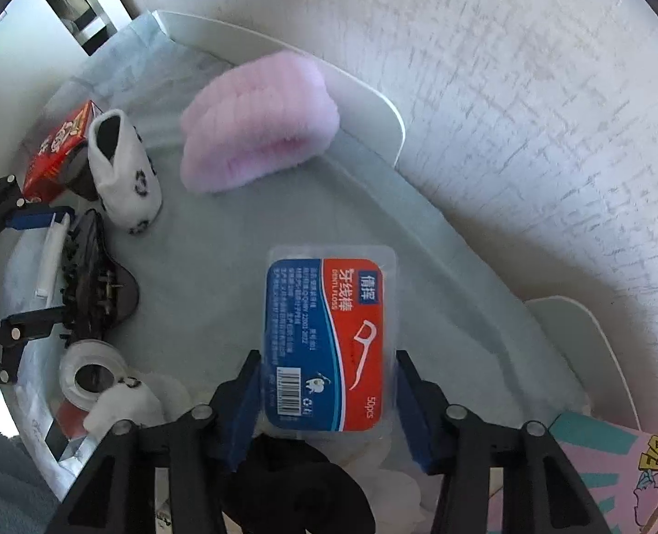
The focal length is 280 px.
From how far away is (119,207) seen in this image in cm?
11.7

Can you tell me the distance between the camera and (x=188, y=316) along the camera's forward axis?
0.124 m

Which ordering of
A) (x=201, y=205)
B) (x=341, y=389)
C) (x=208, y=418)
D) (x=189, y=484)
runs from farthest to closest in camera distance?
(x=201, y=205) > (x=341, y=389) > (x=208, y=418) > (x=189, y=484)

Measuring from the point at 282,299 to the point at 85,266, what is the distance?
0.371ft

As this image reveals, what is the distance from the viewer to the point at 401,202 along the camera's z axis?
131 mm

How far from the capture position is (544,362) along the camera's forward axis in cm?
11.1

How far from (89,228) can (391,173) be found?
0.543 ft

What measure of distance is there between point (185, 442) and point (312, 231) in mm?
101

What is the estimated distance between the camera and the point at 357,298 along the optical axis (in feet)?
0.337

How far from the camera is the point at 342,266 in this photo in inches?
4.15

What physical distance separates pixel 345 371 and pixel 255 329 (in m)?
0.048

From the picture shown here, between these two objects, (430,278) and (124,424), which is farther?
(430,278)

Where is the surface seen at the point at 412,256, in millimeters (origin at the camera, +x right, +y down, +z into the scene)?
(38, -5, 126)

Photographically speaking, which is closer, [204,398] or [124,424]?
[124,424]

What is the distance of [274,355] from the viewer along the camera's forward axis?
0.325 feet

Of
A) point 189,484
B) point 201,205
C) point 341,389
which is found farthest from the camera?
point 201,205

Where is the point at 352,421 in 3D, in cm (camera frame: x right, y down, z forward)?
(0.9, 5.6, 9.2)

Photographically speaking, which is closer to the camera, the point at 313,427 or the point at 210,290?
the point at 313,427

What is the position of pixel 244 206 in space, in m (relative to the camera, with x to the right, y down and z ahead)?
(-0.042, -0.031, 0.134)

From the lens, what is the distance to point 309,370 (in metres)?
0.097

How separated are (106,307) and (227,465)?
0.114 metres

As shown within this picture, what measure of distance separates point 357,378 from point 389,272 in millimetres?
41

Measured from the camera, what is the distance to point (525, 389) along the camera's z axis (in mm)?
109
